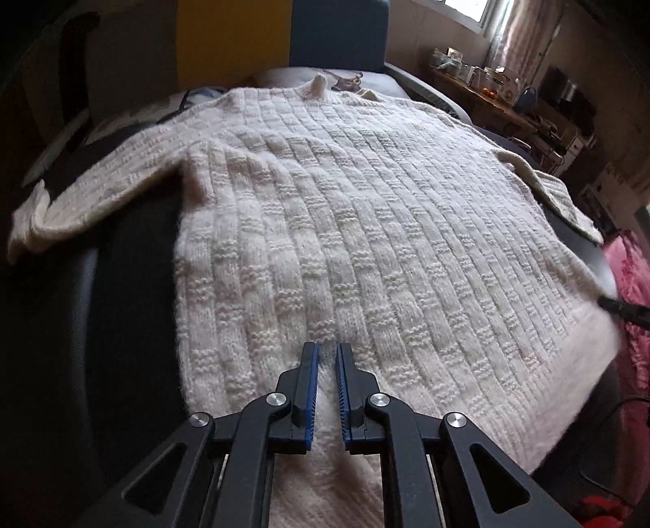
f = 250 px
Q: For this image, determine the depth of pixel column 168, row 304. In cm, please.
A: 12.8 cm.
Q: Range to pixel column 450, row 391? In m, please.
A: 0.122 m.
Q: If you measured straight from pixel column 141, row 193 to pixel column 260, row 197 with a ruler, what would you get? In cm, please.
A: 11.3 cm.
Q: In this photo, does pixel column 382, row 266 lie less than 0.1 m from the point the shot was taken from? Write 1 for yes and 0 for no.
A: 0
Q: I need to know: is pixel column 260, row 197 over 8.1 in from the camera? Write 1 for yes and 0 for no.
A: 0
